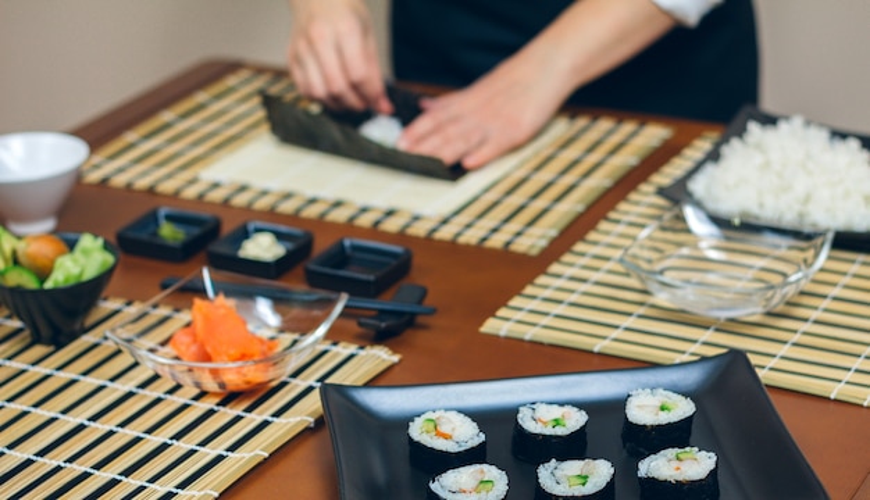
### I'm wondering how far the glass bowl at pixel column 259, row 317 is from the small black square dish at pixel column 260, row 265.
7 cm

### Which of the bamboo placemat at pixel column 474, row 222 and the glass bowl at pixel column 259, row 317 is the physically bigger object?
The bamboo placemat

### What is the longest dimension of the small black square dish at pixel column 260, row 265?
8 cm

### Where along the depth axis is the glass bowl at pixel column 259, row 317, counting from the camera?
144 cm

